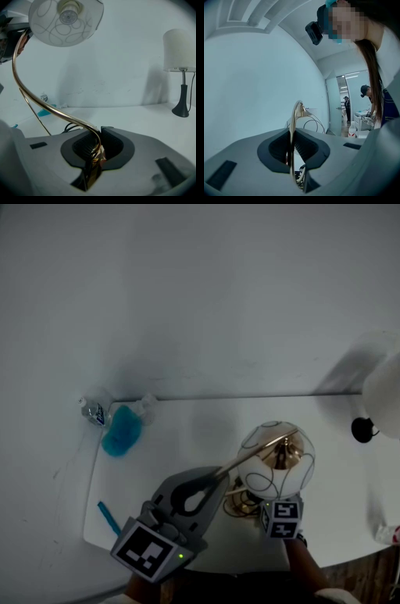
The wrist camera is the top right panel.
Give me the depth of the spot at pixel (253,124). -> 27.1 cm.
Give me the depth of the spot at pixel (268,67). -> 40.1 cm.
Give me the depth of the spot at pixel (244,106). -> 23.9 cm.
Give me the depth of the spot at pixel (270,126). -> 37.0 cm.
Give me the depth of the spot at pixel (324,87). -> 221.9 cm.
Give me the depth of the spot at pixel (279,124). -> 44.0 cm.
